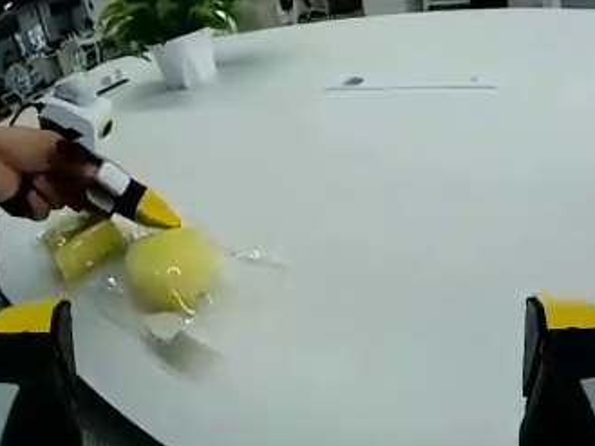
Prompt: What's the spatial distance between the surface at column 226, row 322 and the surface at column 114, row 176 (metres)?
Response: 0.169 m.

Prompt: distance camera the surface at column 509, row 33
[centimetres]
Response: 67.3 cm.

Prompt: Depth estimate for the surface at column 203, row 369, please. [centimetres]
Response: 26.4 cm.

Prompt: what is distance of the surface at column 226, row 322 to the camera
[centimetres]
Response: 29.5 cm.

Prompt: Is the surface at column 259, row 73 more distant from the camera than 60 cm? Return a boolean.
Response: True

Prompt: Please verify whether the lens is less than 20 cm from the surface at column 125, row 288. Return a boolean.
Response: False

